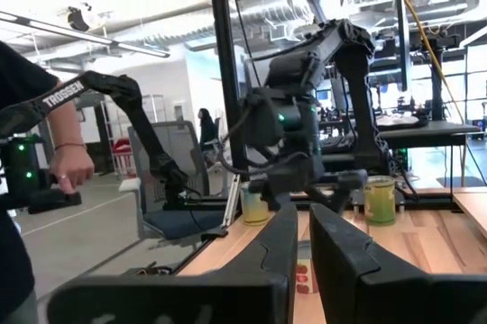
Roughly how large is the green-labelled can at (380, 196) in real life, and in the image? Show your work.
True span: about 10.8 cm
Edge pixels: (380, 175), (380, 225)
Span in pixels = 225 - 175 = 50 px
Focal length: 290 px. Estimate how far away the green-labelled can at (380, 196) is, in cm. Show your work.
Distance = focal length * true span / span in pixels = 290 * 10.8 / 50 = 62.6 cm
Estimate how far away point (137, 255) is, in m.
2.441
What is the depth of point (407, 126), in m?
1.195
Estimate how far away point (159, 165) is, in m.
0.819
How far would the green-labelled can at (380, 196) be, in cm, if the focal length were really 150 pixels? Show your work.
Distance = focal length * true span / span in pixels = 150 * 10.8 / 50 = 32.4 cm
